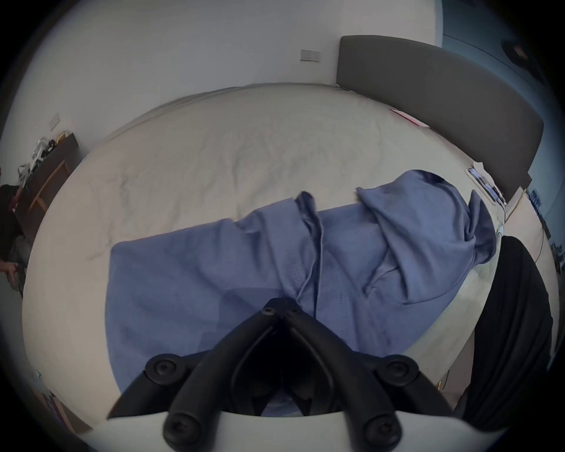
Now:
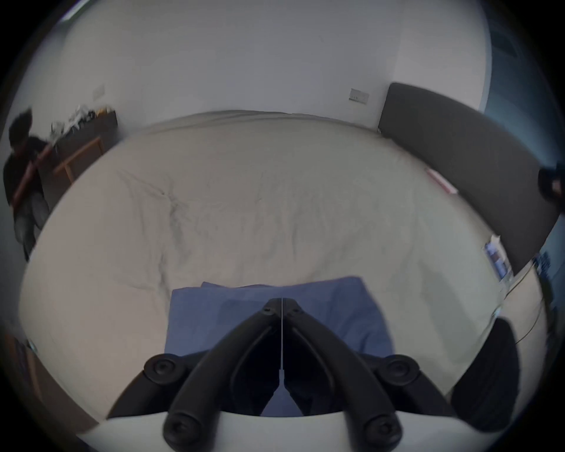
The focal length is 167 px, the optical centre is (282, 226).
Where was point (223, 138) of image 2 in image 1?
[174, 119]
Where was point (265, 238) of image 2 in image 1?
[205, 175]
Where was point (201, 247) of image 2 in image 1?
[144, 201]
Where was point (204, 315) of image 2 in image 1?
[138, 259]
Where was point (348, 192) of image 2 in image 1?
[299, 125]
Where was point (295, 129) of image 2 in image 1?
[245, 95]
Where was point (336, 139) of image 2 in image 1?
[289, 95]
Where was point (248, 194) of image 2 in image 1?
[191, 148]
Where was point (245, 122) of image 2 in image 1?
[196, 102]
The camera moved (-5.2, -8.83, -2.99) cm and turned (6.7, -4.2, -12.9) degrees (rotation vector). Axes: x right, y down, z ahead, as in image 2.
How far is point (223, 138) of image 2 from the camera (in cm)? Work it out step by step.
In image 1: (174, 119)
Lens distortion: too large to triangulate
Depth ~ 57.3 cm
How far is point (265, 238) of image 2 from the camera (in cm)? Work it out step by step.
In image 1: (205, 175)
Lens distortion: too large to triangulate
Depth ~ 26.3 cm
